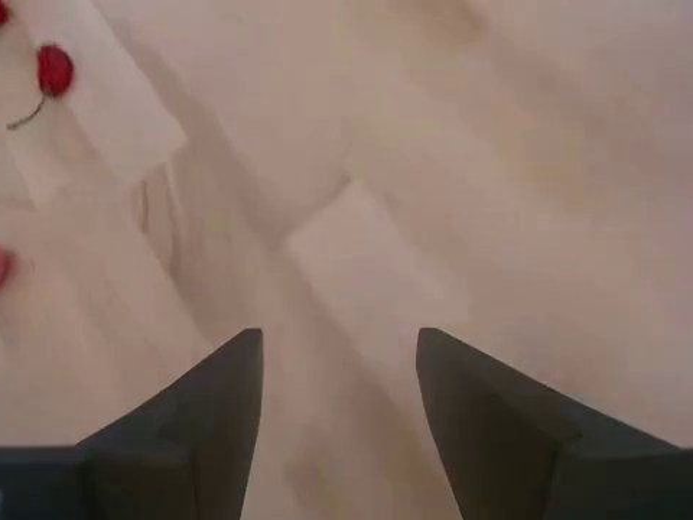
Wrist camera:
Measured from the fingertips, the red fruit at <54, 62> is 0.268 m away.
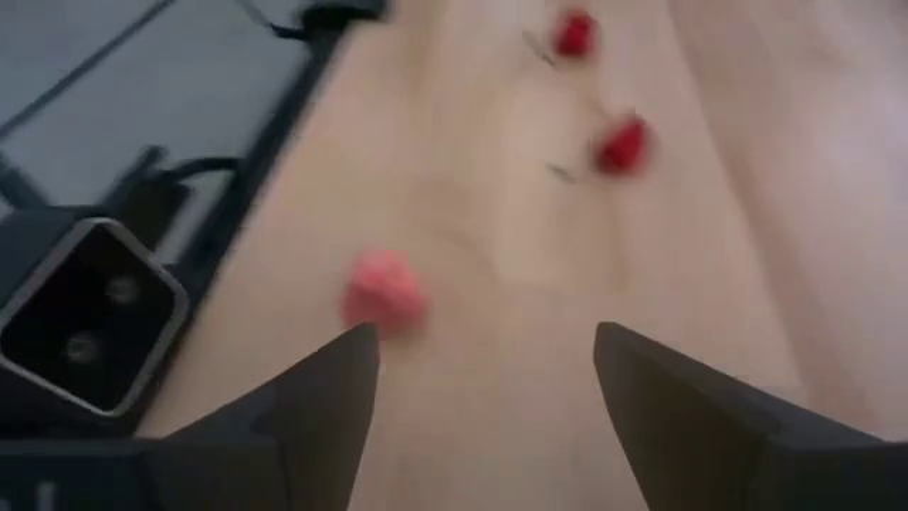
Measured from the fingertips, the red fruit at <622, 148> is 0.122 m away.
